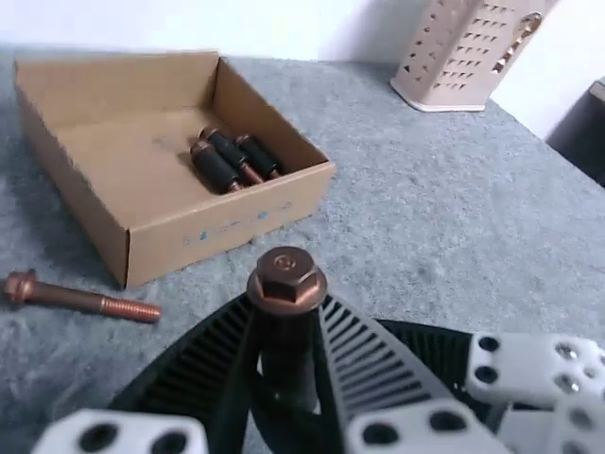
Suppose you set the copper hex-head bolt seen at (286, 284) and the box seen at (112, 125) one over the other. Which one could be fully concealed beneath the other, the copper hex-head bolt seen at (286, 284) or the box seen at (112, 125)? the copper hex-head bolt
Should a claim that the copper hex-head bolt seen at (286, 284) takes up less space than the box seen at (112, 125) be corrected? no
